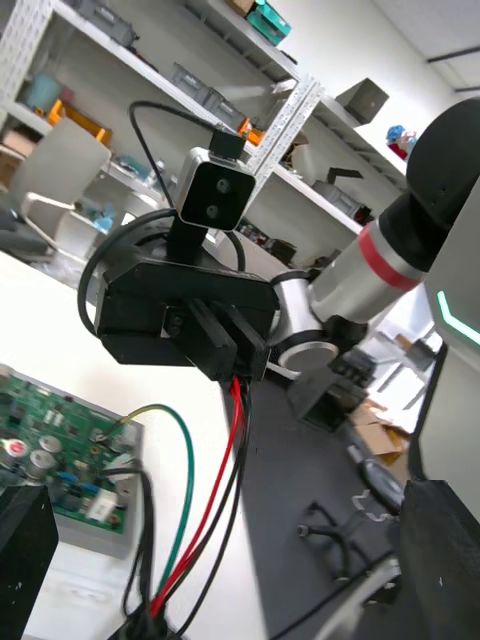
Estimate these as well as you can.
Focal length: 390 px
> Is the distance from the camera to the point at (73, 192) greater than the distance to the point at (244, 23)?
nope
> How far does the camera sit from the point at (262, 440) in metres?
around 2.30 m
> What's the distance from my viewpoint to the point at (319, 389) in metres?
around 2.88 m
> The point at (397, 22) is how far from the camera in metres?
around 2.56 m
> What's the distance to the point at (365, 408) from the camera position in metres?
around 2.99 m
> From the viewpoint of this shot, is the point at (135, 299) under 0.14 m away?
nope
